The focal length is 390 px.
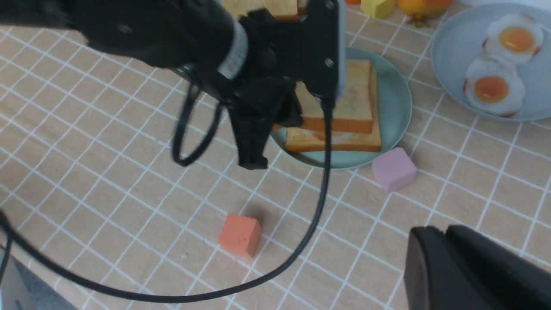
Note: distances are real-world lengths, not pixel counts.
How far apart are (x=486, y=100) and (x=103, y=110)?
20.49 inches

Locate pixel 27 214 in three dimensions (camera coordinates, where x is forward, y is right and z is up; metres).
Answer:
(0.510, -0.333, -0.068)

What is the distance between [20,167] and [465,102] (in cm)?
60.0

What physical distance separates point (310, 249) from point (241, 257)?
0.079 metres

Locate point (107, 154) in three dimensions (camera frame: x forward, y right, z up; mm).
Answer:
(535, -240, 11)

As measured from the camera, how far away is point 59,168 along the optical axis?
1.757 feet

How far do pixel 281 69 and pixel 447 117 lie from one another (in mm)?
274

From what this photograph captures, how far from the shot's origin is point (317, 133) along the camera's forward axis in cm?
46.1

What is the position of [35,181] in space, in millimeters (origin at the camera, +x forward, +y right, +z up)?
(532, -336, -26)

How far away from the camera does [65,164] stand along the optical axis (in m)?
0.537

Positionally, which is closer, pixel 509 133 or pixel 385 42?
pixel 509 133

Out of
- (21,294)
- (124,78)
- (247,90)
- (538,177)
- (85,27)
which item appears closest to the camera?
(85,27)

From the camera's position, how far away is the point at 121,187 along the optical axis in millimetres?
509

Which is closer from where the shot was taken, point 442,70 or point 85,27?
point 85,27

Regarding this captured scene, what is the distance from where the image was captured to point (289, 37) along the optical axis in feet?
0.985

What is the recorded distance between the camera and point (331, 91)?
0.309m

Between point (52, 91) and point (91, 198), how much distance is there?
0.210m

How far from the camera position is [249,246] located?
0.425m

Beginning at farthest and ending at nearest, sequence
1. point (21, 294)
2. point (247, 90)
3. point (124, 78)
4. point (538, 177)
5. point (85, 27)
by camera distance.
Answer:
point (124, 78)
point (21, 294)
point (538, 177)
point (247, 90)
point (85, 27)

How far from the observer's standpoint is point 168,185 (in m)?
0.502

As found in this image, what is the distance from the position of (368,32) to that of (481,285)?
1.753 feet

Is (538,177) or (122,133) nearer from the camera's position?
(538,177)

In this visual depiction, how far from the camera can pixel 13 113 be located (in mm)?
591
